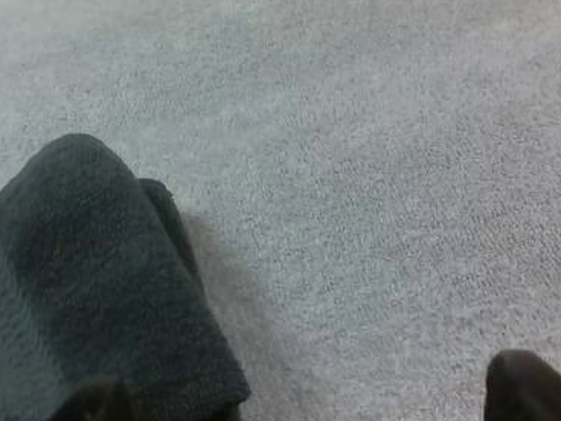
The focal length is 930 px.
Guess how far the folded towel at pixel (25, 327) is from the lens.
About 32.3 cm.

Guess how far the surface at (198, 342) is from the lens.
About 30.8 cm.

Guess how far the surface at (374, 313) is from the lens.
About 34.1 cm.

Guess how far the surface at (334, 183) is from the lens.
About 38.9 cm.

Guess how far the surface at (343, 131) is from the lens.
About 41.0 cm.

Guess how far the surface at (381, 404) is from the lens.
About 31.5 cm.

